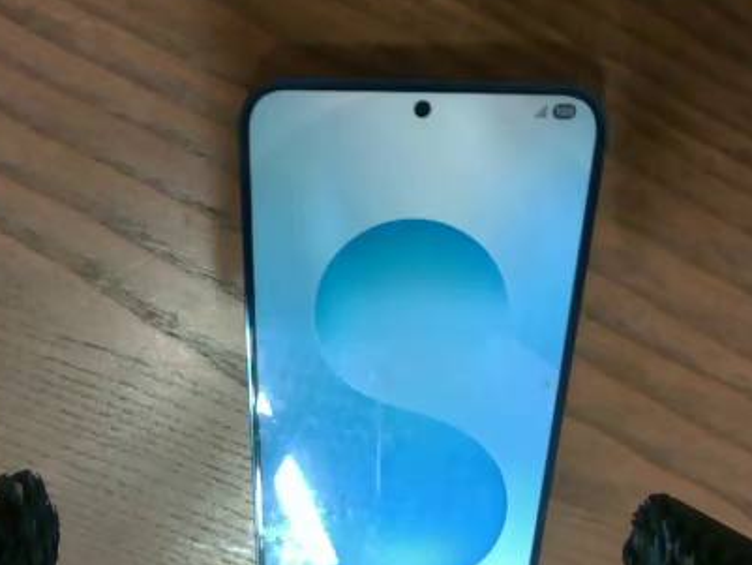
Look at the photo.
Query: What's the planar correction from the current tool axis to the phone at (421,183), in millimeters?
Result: Right by 17 mm, up by 42 mm.
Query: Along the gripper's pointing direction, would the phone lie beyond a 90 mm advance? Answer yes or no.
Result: No.
